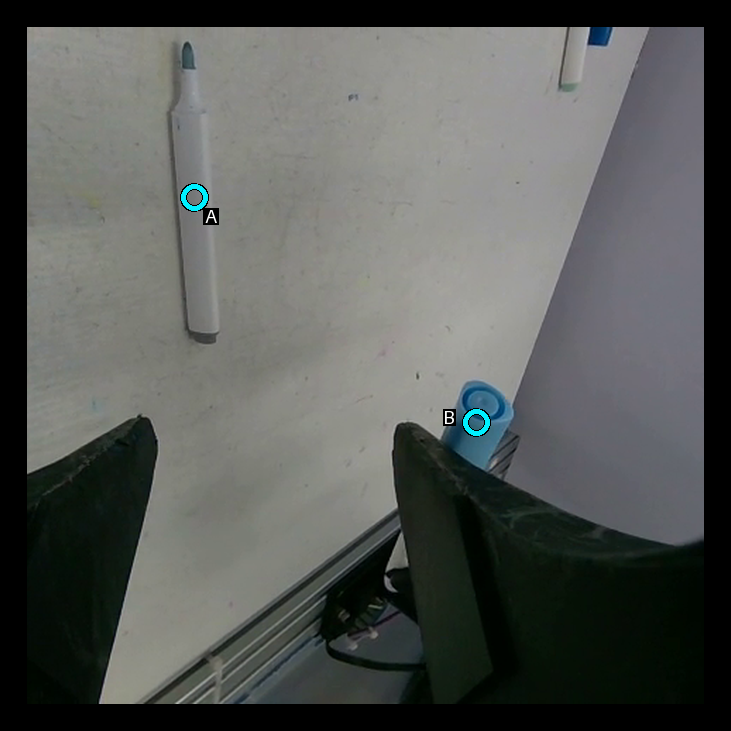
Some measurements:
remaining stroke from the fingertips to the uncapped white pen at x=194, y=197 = 0.096 metres
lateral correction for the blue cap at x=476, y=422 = right
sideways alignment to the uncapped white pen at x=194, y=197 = 0.031 metres left
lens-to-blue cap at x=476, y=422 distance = 0.120 metres
